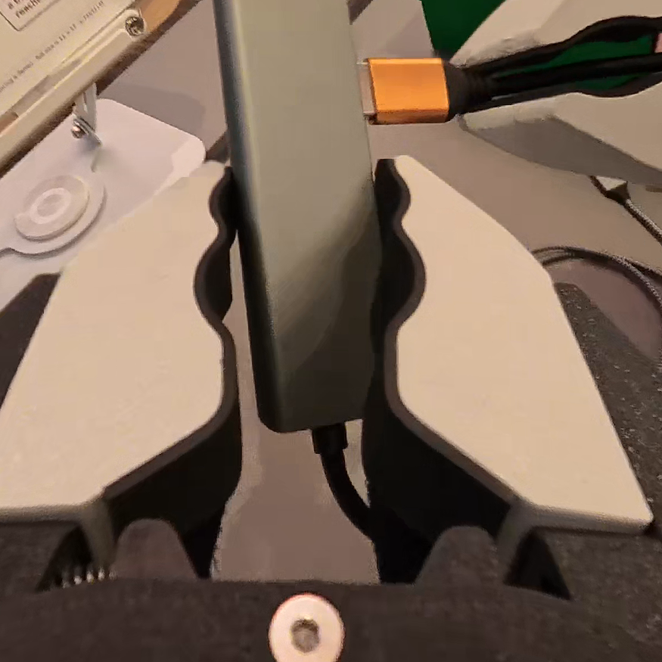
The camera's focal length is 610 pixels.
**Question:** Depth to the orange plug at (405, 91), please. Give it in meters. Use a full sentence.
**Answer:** The distance from the camera to the orange plug at (405, 91) is 0.127 meters.

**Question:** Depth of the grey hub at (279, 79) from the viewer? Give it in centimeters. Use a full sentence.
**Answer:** The grey hub at (279, 79) sits 11.3 centimeters from the camera.

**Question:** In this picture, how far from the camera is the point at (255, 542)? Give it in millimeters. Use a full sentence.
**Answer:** The distance between the lens and the point at (255, 542) is 341 millimeters.

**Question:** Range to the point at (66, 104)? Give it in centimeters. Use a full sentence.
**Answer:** The distance between the lens and the point at (66, 104) is 32.7 centimeters.

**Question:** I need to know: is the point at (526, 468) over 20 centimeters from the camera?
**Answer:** No.

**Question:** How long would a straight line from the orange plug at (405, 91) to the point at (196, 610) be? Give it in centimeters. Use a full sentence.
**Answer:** distance from the orange plug at (405, 91) to the point at (196, 610) is roughly 10.7 centimeters

